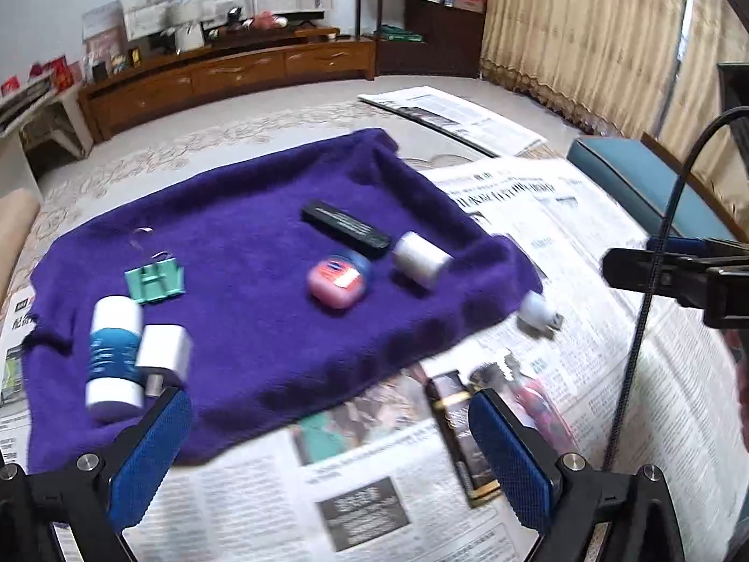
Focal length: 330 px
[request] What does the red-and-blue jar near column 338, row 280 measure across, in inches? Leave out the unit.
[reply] 1.7
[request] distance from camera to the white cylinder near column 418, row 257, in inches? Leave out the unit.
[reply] 8.4
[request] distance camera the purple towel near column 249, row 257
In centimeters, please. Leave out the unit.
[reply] 24.7
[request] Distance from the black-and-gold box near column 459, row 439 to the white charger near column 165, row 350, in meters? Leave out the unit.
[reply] 0.170
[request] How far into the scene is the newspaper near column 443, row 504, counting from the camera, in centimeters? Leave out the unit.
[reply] 14.4
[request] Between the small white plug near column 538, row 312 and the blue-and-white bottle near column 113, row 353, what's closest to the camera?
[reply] blue-and-white bottle
